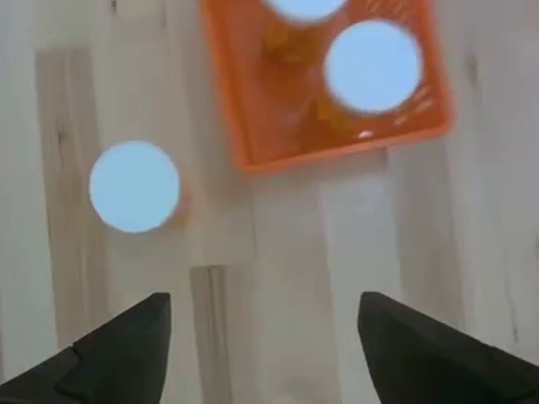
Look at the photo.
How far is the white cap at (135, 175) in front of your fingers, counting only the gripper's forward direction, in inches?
4.4in.
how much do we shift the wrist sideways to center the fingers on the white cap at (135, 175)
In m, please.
Left: 0.055m.
